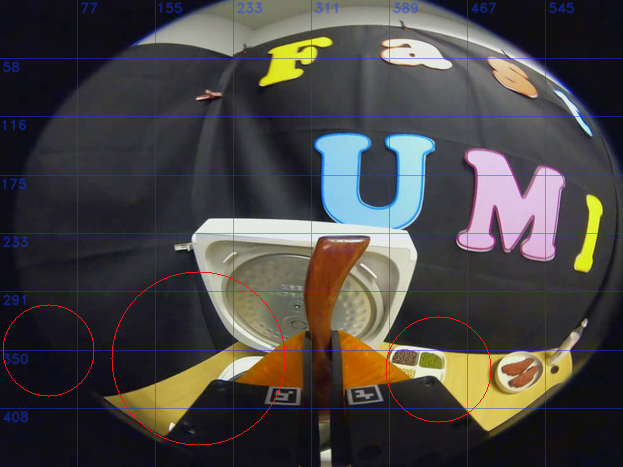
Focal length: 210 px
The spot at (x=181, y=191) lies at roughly 60.8 cm from the camera.
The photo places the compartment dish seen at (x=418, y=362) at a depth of 37.6 cm.
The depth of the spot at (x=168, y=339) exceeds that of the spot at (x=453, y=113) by 31.5 cm.
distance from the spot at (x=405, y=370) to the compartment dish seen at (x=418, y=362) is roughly 5.0 cm
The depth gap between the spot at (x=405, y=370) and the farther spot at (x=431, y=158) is 9.0 cm.
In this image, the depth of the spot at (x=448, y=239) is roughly 45.9 cm.
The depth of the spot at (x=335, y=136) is 51.8 cm.
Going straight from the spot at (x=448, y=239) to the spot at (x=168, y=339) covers 121.5 cm.
